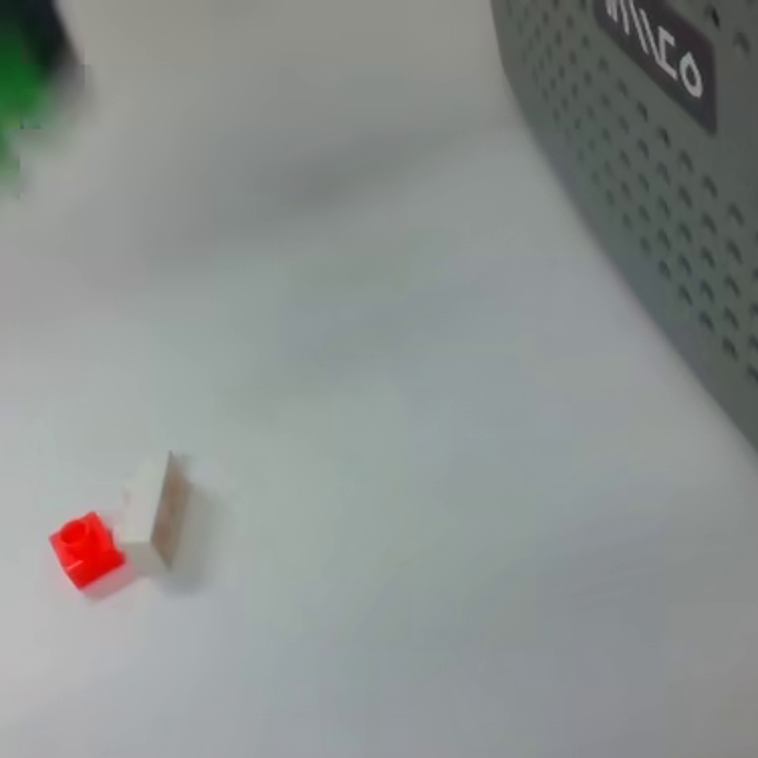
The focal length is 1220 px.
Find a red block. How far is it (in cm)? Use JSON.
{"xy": [87, 553], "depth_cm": 33.9}
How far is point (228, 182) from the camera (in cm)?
43.4
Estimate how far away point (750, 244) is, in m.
0.252
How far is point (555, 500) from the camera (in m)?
0.317
